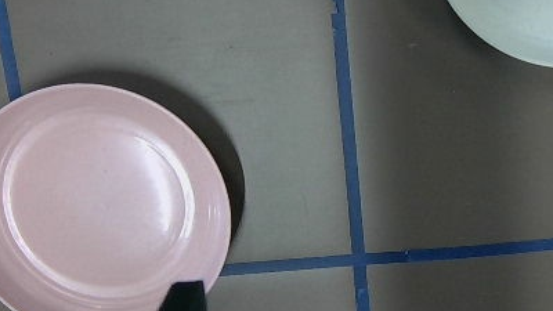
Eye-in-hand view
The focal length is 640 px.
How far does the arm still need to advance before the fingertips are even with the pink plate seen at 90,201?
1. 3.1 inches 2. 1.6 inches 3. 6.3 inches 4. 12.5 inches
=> 4
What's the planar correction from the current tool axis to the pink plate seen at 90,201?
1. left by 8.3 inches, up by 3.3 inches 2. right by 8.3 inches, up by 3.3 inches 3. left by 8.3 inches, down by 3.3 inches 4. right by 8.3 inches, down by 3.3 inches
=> 3
